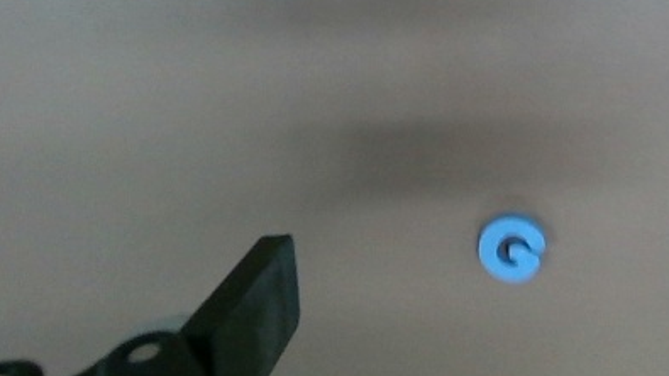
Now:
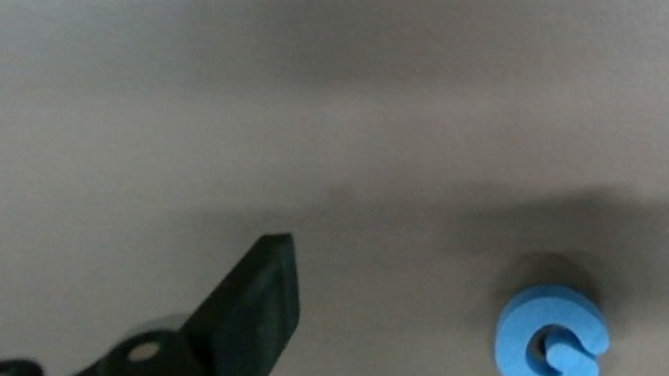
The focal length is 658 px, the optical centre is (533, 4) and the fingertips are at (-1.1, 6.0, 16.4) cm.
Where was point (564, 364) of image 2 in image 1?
[519, 258]
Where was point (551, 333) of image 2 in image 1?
[512, 240]
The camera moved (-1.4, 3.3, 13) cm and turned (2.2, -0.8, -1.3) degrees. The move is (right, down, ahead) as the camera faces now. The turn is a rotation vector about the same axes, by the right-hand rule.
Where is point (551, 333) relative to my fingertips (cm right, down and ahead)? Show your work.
Match in image 1: (512, 240)
Lens distortion: small
With the camera's turn undone = (512, 240) rotated by (-2.2, 0.8, 1.3) degrees = (515, 268)
Disparity in y = 268 - 333 = -65 px
Pixels from centre = 268 - 4 = 264 px
Depth = (focal length * move down - pixels from centre * move ahead) / disparity = (658 * 3.3 - 264 * 13) / (-65) = (2171.4 - 3432) / (-65) = -1260.6 / (-65) = 19.4 cm
Right of the camera = (x - centre x) * depth / focal length = (551 - 533) * 19.4 / 658 = 0.5 cm
Down from the camera = (y - centre y) * depth / focal length = (333 - 4) * 19.4 / 658 = 9.7 cm
Offset = (right, down, depth) - fingertips = (0.5, 9.7, 19.4) - (-1.1, 6.0, 16.4) = (1.6, 3.7, 3.0) cm
Between the fingers? no
